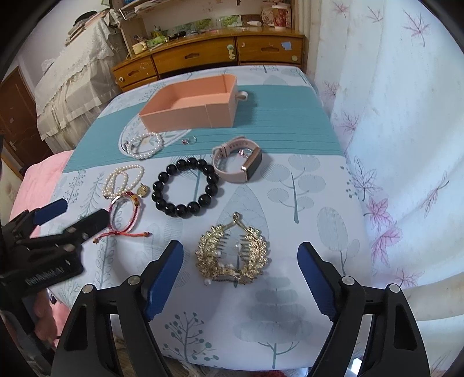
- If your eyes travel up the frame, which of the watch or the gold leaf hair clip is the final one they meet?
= the watch
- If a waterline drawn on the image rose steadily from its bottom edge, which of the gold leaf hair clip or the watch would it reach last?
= the watch
